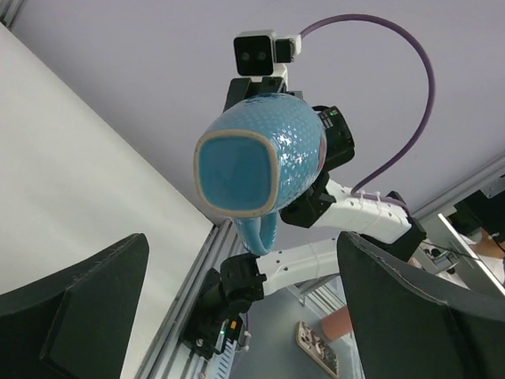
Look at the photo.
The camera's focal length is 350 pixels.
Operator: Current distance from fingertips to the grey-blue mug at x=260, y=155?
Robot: 56 millimeters
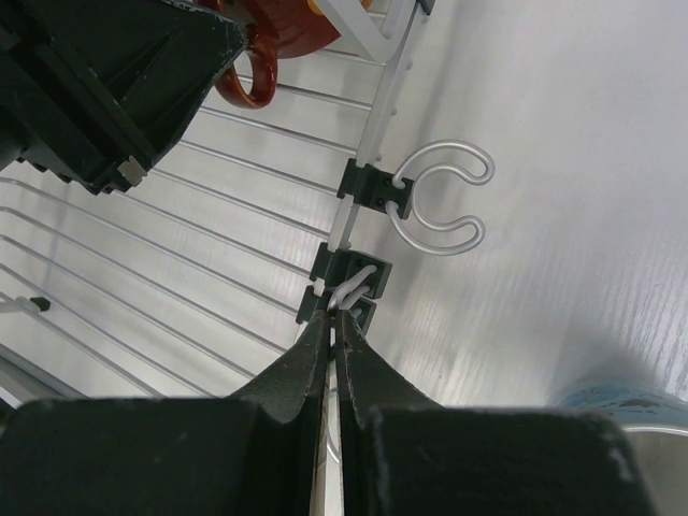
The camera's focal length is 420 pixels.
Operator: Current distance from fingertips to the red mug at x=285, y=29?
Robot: 151 millimeters
